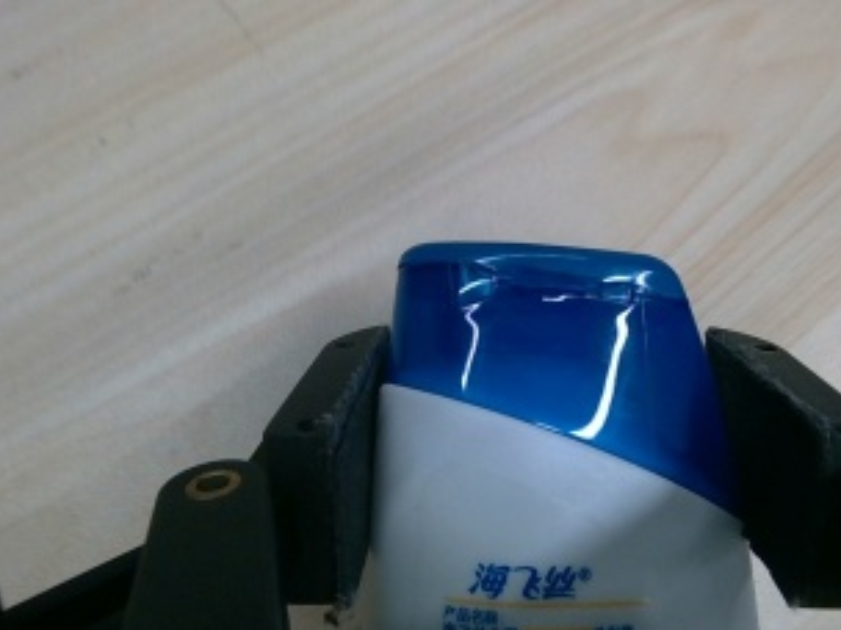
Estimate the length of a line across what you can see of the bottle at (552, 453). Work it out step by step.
Physical size ≈ 4.9 cm
Opposite edges: (377, 453), (726, 453)
Size in pixels = 726 − 377 = 349 px
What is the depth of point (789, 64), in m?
0.153
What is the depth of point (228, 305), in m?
0.129
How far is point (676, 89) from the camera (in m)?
0.149
